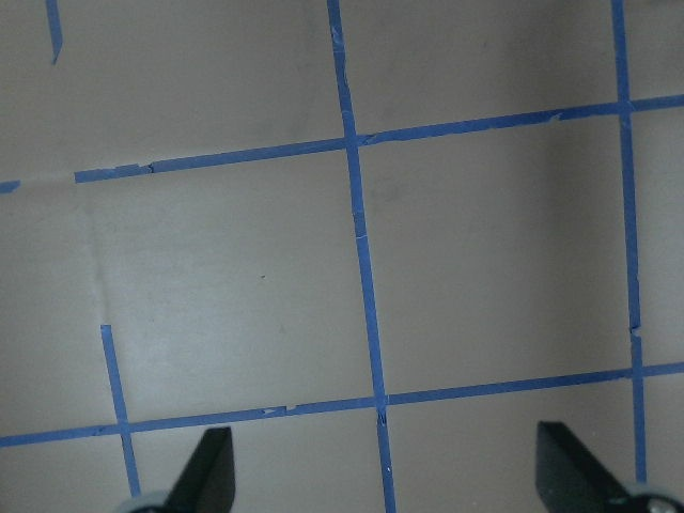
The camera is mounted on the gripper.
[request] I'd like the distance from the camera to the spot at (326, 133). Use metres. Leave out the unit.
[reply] 0.439
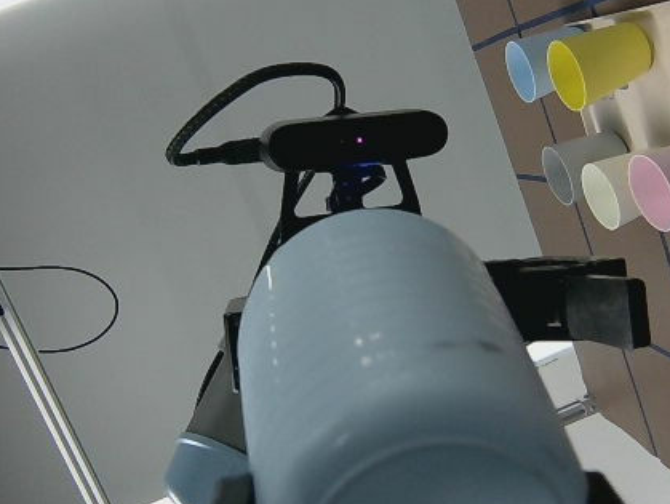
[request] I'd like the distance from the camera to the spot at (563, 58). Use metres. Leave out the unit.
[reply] 0.784
